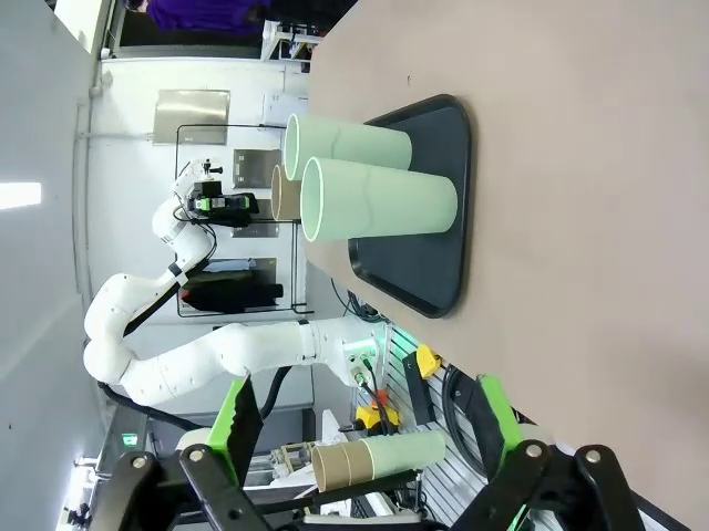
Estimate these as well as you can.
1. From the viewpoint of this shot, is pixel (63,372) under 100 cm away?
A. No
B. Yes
A
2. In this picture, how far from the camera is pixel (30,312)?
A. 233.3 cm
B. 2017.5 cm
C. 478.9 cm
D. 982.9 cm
A
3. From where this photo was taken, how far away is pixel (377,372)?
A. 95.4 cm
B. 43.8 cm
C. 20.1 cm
A
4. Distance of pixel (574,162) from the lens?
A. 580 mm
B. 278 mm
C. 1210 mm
B
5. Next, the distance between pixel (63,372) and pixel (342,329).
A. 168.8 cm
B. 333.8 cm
B
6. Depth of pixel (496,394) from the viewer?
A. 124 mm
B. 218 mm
A
